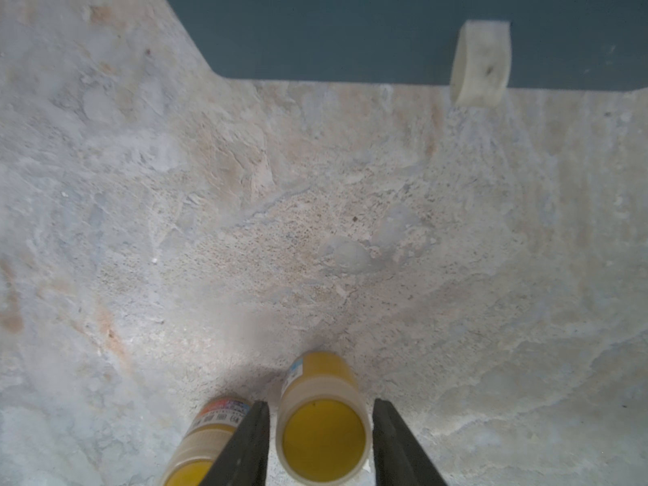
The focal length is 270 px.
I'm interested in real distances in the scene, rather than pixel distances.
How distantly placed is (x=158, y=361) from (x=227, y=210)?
7.0 centimetres

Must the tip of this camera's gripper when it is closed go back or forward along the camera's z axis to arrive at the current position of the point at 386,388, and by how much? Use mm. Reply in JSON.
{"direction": "forward", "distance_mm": 33}

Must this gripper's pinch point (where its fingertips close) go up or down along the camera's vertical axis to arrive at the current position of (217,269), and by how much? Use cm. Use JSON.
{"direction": "up", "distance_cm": 4.4}

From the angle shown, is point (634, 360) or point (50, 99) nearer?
point (50, 99)

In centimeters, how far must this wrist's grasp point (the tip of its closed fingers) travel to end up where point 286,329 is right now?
3.8

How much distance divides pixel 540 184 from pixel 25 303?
9.10 inches

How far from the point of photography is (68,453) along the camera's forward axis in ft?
0.387

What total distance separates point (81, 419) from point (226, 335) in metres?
0.074

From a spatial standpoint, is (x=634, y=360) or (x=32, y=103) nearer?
(x=32, y=103)

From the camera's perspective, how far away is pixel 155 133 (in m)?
0.114

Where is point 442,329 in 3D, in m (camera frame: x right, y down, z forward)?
(0.055, 0.038, 0.126)

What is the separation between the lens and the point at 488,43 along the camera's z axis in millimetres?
85

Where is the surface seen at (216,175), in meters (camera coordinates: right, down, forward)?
(-0.046, -0.026, 0.117)

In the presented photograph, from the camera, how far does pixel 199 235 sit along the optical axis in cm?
11.7

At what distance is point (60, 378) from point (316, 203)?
0.438 ft

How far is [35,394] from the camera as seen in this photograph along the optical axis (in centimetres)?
11.6

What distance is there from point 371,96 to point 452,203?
5.6cm

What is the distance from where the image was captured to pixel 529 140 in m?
0.124

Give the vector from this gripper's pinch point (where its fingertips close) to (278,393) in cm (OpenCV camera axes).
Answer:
(-2.0, 1.0, 3.0)

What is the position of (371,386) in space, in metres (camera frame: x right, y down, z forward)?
(0.022, 0.063, 0.125)

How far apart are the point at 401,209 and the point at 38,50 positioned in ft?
0.523

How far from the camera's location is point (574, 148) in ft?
0.411

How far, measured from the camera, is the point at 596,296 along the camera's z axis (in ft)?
0.423

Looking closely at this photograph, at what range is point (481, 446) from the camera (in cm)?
13.0

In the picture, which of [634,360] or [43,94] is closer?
[43,94]
